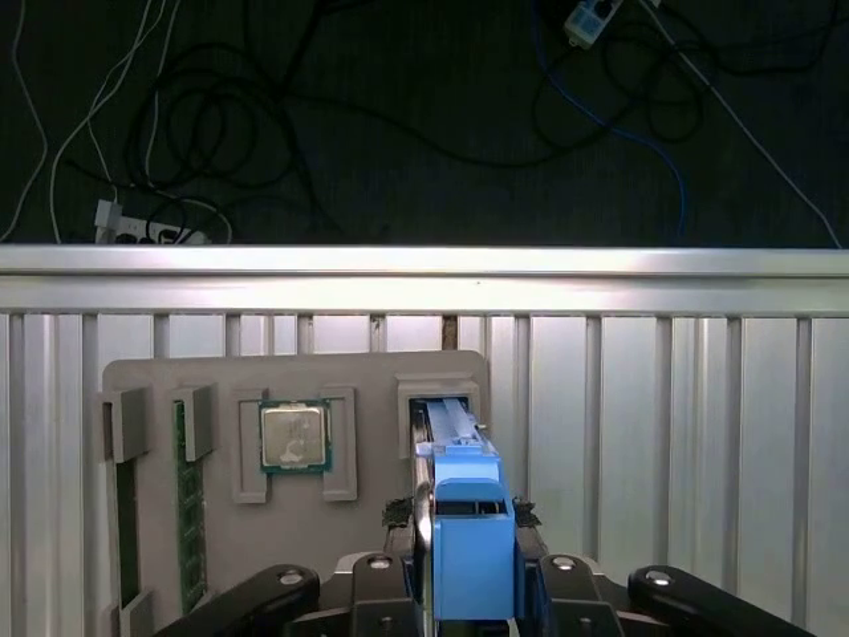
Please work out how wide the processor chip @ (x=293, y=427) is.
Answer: Approx. 3.4 centimeters.
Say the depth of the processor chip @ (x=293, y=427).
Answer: Approx. 26.8 centimeters.
